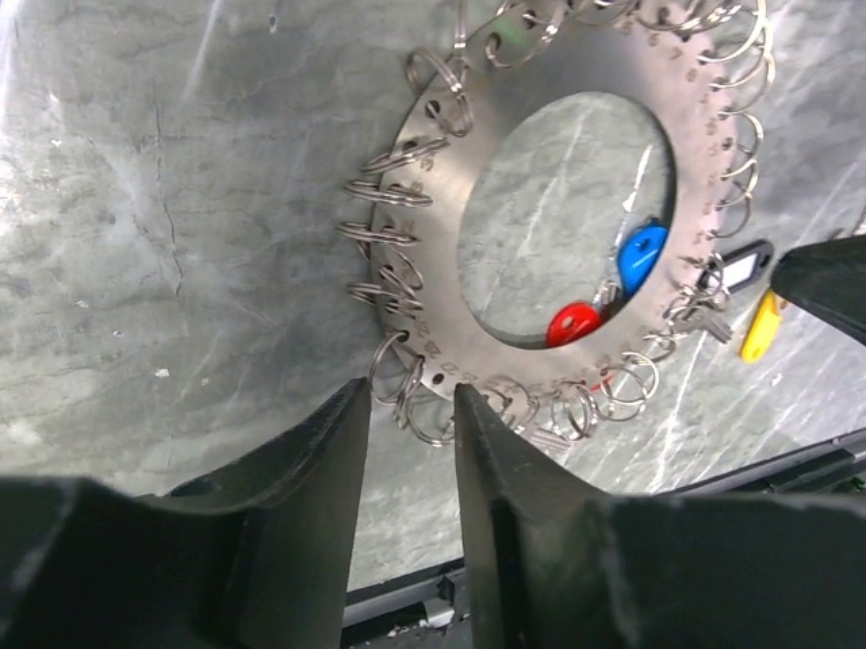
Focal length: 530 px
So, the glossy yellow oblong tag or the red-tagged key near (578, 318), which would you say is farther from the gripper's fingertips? The glossy yellow oblong tag.
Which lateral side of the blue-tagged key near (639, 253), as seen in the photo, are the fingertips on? Left.
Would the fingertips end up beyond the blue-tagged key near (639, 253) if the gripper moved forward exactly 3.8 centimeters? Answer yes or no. No.
